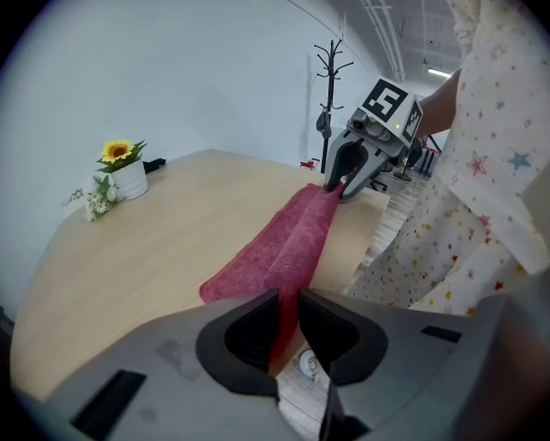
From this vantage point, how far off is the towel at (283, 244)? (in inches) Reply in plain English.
The distance between the lens and the towel at (283, 244) is 6.0 inches.
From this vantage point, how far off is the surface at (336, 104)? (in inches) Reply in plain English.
The distance between the lens and the surface at (336, 104) is 54.6 inches.
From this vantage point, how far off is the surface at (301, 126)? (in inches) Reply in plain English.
The distance between the lens and the surface at (301, 126) is 52.0 inches.
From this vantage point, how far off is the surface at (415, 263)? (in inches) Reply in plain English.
The distance between the lens and the surface at (415, 263) is 5.3 inches.
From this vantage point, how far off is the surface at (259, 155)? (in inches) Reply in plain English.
The distance between the lens and the surface at (259, 155) is 45.7 inches.
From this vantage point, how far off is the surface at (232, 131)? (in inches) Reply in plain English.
The distance between the lens and the surface at (232, 131) is 35.3 inches.
